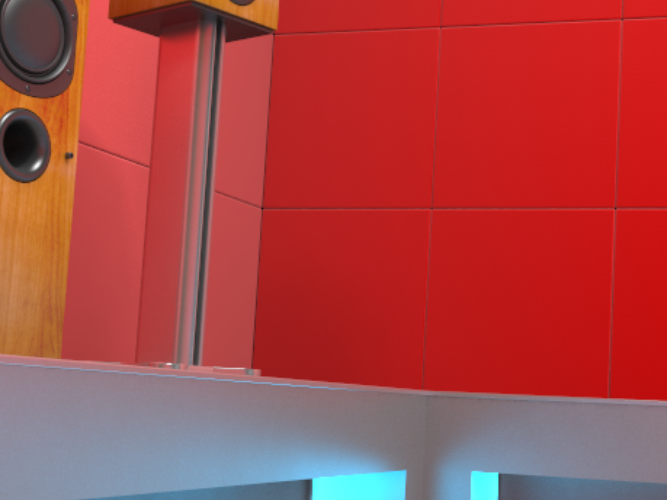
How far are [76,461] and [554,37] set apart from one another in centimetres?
225

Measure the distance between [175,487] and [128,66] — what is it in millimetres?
1565

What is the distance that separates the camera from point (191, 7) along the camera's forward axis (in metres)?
2.27

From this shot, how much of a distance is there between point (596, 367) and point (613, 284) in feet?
0.71

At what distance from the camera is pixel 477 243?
3.38m

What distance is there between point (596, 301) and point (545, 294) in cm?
14

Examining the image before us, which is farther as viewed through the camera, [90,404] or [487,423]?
[487,423]

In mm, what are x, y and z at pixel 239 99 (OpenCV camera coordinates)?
(-250, -403, 3515)

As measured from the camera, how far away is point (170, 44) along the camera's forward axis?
2386 mm

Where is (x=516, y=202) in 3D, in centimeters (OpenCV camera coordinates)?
(48, -12, 336)

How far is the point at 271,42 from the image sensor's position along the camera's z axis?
3.69m

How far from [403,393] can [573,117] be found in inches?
47.5

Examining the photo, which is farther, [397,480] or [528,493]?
[528,493]

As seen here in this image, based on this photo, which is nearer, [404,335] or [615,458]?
[615,458]

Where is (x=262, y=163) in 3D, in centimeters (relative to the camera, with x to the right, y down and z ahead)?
(-20, -24, 364)

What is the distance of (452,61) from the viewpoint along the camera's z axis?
3481mm

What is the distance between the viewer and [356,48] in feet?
11.8

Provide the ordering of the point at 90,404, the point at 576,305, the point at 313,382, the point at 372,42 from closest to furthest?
1. the point at 90,404
2. the point at 313,382
3. the point at 576,305
4. the point at 372,42

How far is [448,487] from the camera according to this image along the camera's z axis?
2506mm

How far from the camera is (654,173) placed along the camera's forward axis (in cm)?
322

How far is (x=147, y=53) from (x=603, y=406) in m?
1.39

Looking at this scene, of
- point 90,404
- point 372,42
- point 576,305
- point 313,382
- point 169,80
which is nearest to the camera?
point 90,404

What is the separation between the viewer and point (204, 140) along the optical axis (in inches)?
91.1
